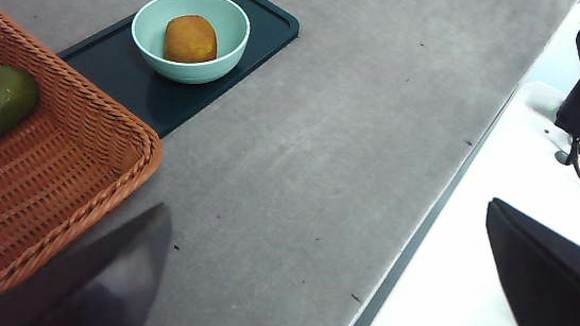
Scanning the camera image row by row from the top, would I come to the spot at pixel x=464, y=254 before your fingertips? No.
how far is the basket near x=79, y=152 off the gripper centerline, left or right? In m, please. From here, 0.235 meters left.
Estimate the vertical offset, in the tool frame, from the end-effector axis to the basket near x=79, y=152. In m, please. You'd move 0.134 meters down.
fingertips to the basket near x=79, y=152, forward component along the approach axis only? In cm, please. Around 30.0 centimeters to go.
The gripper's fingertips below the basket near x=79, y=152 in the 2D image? Yes.
